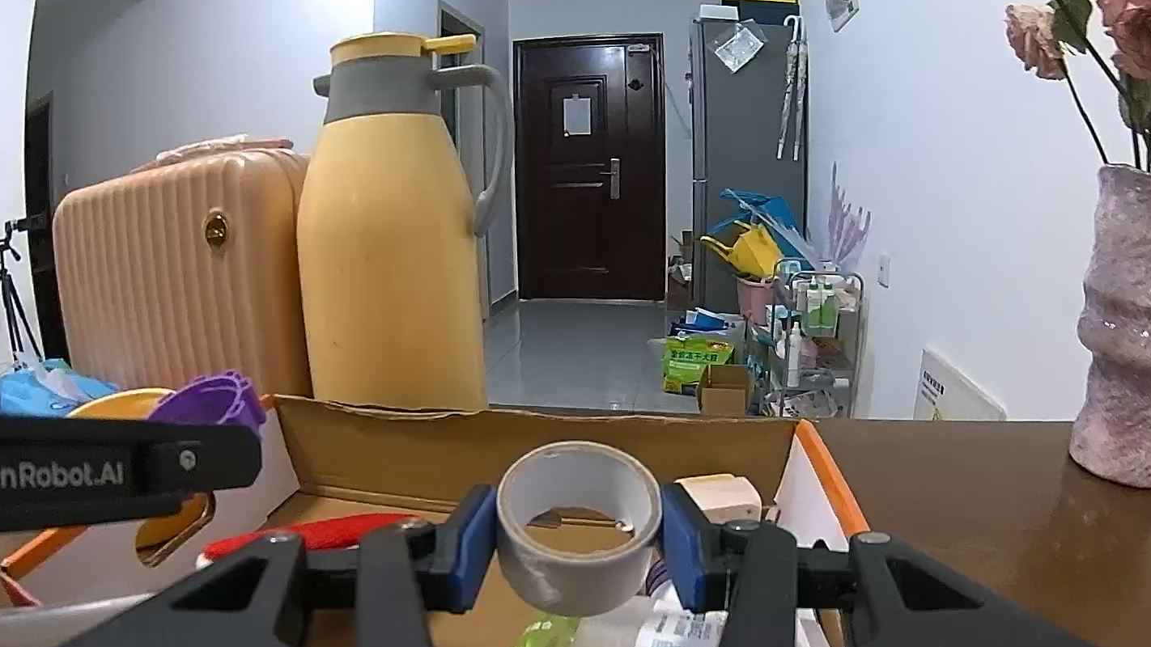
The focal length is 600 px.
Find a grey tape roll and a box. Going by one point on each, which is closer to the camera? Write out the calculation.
Grey tape roll: at (587, 475), depth ~ 15.3 cm
Box: at (727, 384), depth ~ 208.6 cm
Compare the depths: 15.3 < 208.6
Closer to the camera: grey tape roll
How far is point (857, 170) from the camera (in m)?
1.84
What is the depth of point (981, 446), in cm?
40.8
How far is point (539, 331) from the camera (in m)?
3.91
